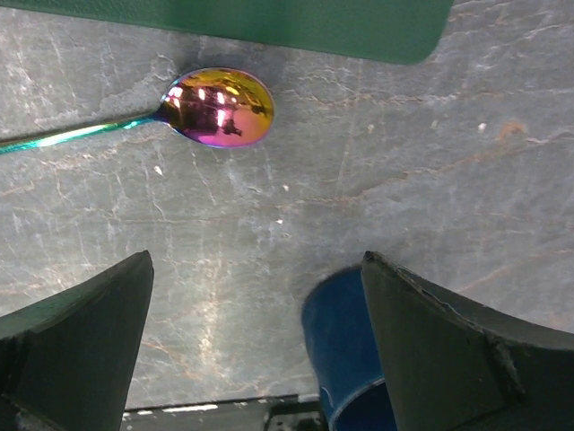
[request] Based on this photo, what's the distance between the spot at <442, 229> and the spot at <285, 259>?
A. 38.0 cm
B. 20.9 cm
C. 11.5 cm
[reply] C
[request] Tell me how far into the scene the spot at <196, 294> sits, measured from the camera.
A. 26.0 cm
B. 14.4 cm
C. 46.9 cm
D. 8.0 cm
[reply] A
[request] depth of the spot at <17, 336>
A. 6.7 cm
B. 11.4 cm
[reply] A
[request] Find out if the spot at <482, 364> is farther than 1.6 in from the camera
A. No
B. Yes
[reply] B
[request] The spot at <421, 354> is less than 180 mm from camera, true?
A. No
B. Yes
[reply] B
